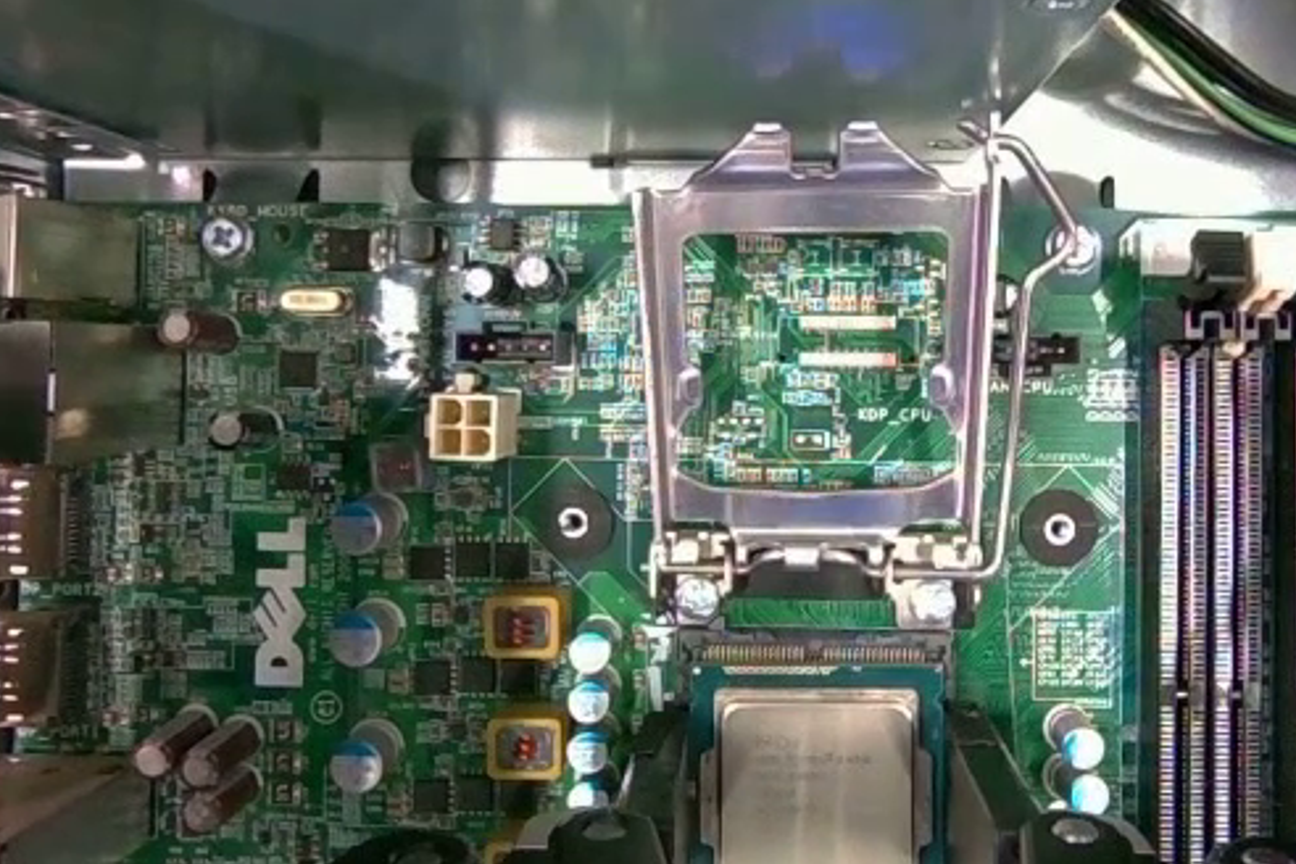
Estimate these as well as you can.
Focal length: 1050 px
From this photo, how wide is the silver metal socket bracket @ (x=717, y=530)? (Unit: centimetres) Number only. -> 4.9
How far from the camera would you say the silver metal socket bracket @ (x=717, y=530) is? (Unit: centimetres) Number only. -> 15.7
